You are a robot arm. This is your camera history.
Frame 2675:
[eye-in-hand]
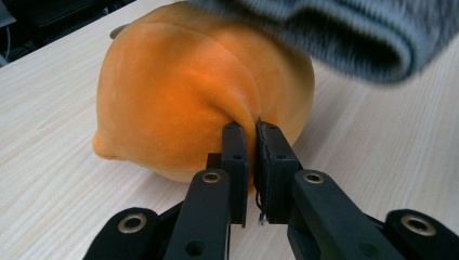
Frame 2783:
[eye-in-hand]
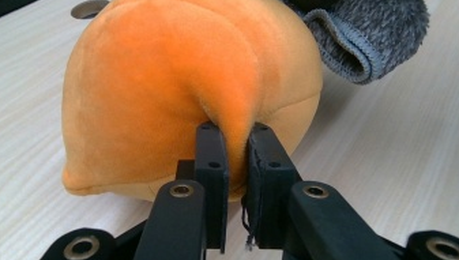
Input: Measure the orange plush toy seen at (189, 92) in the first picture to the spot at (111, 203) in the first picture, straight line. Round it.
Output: ~0.13 m
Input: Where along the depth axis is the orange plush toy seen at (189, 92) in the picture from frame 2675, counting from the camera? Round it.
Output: ~0.09 m
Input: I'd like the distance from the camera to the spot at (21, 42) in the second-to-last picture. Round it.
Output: ~1.45 m
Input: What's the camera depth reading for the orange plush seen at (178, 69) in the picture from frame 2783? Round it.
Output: ~0.09 m
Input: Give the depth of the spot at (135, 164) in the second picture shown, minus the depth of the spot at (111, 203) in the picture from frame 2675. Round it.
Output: -0.06 m
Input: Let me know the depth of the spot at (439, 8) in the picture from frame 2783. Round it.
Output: ~0.33 m
